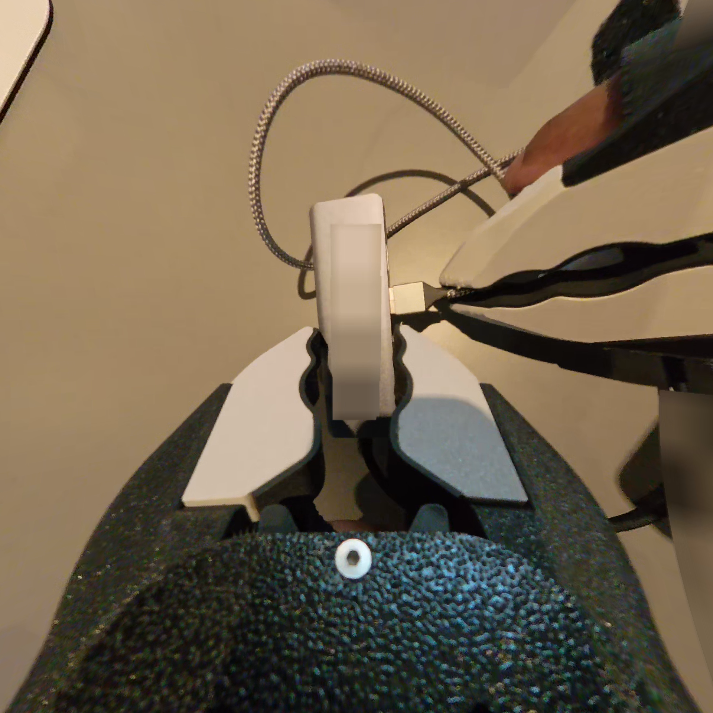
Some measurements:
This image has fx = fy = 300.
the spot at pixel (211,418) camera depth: 0.082 m
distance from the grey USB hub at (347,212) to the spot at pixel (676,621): 0.224 m
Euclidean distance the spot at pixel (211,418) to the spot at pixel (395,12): 0.239 m
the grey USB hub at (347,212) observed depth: 0.130 m
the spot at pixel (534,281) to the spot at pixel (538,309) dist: 0.013 m
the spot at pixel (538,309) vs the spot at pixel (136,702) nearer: the spot at pixel (136,702)
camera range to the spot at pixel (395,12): 0.171 m
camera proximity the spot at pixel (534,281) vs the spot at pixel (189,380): the spot at pixel (534,281)
